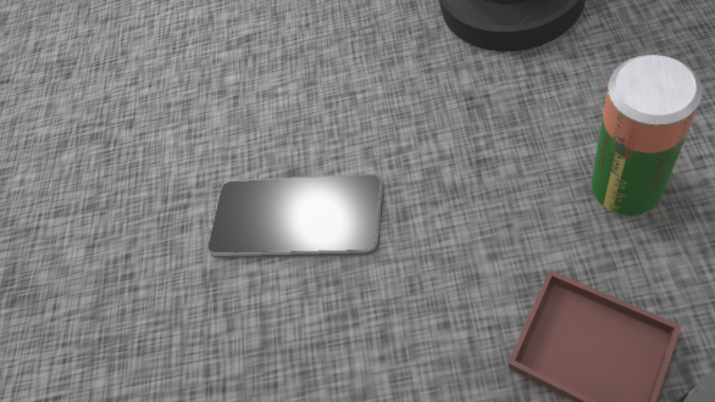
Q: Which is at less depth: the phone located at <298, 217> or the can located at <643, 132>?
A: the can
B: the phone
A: A
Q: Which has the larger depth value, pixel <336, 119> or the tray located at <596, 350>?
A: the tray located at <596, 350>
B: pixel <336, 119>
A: B
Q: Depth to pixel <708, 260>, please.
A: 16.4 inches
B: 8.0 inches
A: A
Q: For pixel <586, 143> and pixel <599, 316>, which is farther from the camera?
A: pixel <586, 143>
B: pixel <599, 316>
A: A
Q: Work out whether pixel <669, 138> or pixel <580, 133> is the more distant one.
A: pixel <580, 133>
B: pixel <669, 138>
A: A
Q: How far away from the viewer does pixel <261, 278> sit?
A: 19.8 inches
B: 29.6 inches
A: A
